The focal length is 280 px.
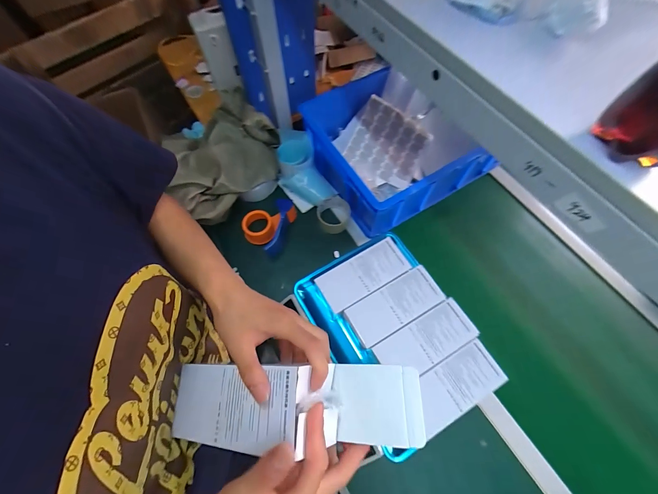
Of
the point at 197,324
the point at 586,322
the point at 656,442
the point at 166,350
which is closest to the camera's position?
the point at 166,350

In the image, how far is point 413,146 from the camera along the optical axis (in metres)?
0.764

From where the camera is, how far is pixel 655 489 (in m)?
0.551

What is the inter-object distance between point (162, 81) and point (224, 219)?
920 mm

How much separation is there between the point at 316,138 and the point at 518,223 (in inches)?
24.01

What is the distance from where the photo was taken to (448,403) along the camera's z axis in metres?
0.414

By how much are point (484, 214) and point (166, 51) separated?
124.3 centimetres

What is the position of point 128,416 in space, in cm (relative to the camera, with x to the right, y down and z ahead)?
(-16.2, 13.7, 22.7)

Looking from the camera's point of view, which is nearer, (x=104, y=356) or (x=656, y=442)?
(x=104, y=356)

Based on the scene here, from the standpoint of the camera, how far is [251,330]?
0.890 feet

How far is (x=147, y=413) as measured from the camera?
0.247m

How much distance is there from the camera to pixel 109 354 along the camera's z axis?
20.5 cm

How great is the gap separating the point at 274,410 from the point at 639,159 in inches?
14.00

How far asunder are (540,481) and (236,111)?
3.519 feet

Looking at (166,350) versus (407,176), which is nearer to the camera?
(166,350)

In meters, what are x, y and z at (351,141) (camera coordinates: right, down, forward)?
(0.064, -0.298, 0.793)

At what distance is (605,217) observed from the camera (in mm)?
236

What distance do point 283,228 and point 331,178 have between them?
186 millimetres

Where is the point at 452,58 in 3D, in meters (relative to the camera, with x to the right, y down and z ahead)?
(0.121, -0.185, 0.274)

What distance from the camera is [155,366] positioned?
0.255 m

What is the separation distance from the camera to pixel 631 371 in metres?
0.638

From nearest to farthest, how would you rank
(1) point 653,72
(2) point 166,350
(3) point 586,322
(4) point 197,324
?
(1) point 653,72, (2) point 166,350, (4) point 197,324, (3) point 586,322

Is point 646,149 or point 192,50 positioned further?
point 192,50
